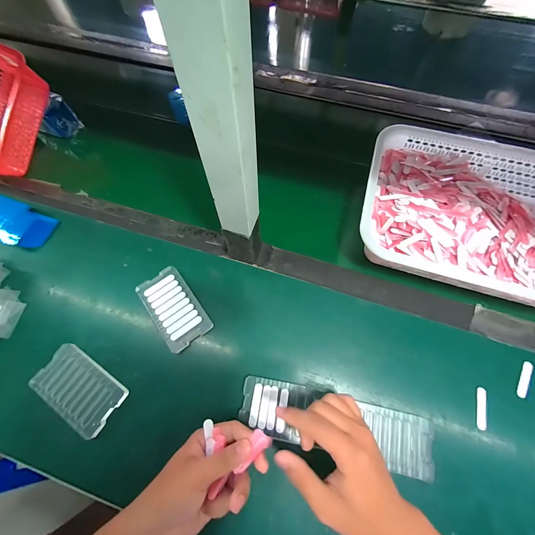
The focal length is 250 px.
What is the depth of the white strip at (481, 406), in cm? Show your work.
Edges: (481, 387), (481, 431)
True size ~ 5.9 cm
Size in pixels = 431 - 387 = 44 px
Distance = focal length * true size / size in pixels = 250 * 5.9 / 44 = 33.5 cm
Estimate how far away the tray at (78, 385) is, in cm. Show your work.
Edges: (40, 369), (105, 424)
True size ~ 11.8 cm
Size in pixels = sqrt((105 - 40)**2 + (424 - 369)**2) = 85 px
Distance = focal length * true size / size in pixels = 250 * 11.8 / 85 = 34.7 cm
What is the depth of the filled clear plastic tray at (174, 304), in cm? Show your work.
Edges: (146, 281), (189, 345)
True size ~ 11.9 cm
Size in pixels = sqrt((189 - 146)**2 + (345 - 281)**2) = 77 px
Distance = focal length * true size / size in pixels = 250 * 11.9 / 77 = 38.6 cm
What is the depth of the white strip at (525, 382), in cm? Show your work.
Edges: (529, 362), (520, 398)
True size ~ 5.2 cm
Size in pixels = sqrt((529 - 520)**2 + (398 - 362)**2) = 37 px
Distance = focal length * true size / size in pixels = 250 * 5.2 / 37 = 35.1 cm
